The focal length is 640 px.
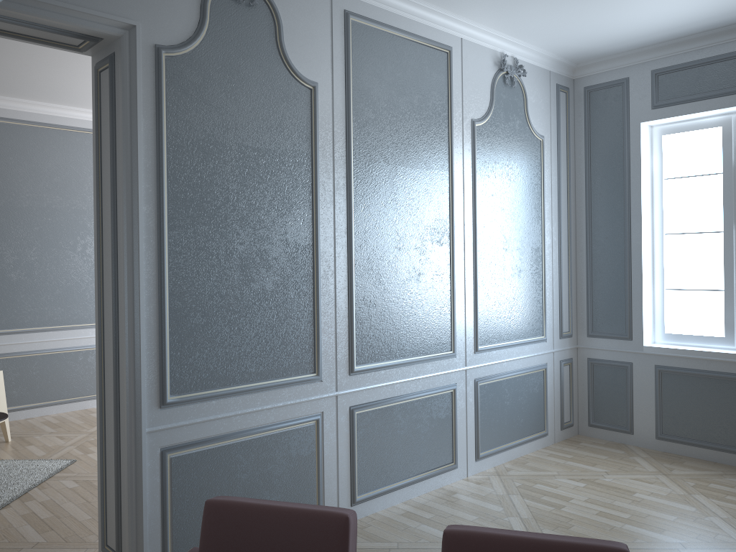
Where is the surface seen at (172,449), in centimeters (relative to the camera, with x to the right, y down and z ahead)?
(-78, 74, 256)

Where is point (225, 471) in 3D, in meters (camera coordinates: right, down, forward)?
(-0.61, 0.89, 2.73)

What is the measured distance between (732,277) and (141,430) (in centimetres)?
370

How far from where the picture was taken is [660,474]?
12.7ft

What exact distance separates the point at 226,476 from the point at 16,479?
198 centimetres

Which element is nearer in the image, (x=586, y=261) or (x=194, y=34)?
(x=194, y=34)

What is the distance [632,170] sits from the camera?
14.6 ft

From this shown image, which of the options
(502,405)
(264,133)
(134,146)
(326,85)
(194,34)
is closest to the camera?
(134,146)

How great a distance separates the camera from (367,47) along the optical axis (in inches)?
131

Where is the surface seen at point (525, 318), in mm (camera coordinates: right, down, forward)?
(1060, 364, 4301)

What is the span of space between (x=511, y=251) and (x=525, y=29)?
1394 millimetres

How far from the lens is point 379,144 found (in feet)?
11.1

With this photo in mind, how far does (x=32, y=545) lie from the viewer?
299 cm

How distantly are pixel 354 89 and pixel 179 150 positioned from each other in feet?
3.46

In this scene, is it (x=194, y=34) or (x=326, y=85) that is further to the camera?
(x=326, y=85)

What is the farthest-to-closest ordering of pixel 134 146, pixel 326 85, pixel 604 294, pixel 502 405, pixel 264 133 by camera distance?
pixel 604 294, pixel 502 405, pixel 326 85, pixel 264 133, pixel 134 146

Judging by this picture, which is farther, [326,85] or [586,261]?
[586,261]

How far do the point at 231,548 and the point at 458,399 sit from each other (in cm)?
223

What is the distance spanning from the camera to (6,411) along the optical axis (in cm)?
477

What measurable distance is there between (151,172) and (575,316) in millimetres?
3375

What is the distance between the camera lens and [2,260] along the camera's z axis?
5398mm

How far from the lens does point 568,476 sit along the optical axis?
3845 millimetres

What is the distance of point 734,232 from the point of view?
4146 mm
